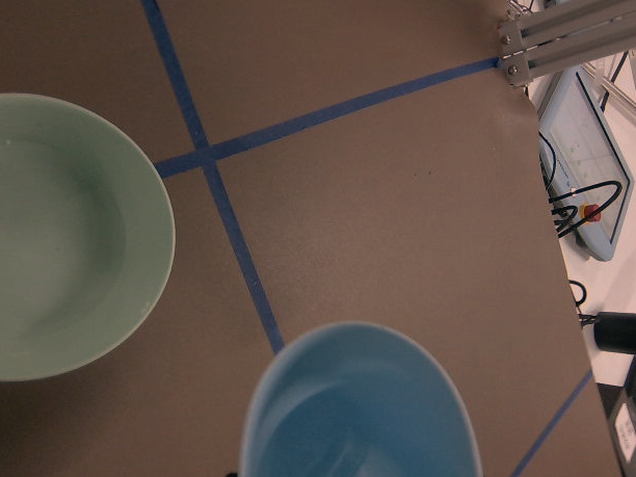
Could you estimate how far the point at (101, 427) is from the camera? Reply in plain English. The camera is 9.9 inches from the point at (101, 427).
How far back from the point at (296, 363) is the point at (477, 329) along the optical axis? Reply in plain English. The gap is 11.3 inches.
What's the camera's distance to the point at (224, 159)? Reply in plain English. Somewhere near 12.1 inches.
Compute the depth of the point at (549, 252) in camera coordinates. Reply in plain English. Looks like 21.9 inches.
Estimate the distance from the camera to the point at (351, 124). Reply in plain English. Close to 14.8 inches.
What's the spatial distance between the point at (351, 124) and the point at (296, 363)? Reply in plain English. ~9.6 inches
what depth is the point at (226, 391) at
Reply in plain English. 11.7 inches or so.
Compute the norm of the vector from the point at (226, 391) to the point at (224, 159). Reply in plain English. Best guess: 5.7 inches.
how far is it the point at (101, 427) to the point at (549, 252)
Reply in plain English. Around 19.5 inches.
